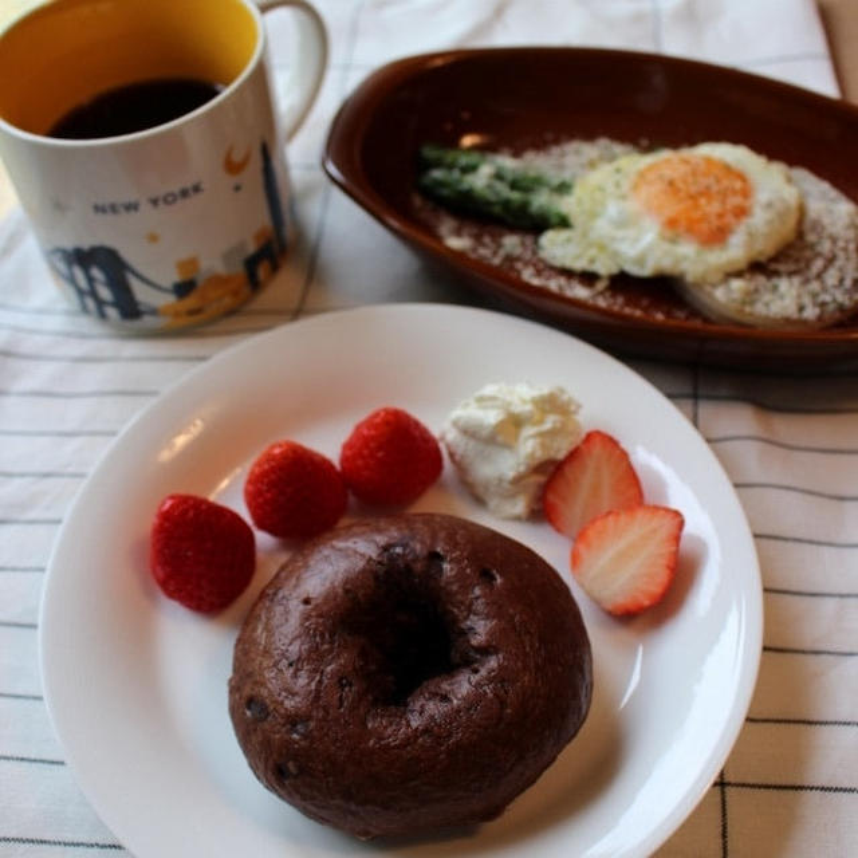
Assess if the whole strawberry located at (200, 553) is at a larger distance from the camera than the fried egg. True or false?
False

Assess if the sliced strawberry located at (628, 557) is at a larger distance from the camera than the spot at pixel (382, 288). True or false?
False

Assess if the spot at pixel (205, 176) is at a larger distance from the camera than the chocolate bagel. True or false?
True

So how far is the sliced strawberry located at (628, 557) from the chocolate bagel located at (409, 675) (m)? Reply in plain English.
It comes to 0.073 meters.

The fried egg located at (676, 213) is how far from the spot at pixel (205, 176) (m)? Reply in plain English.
approx 0.160 meters

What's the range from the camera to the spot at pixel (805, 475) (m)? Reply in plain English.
It's roughly 0.473 meters from the lens.

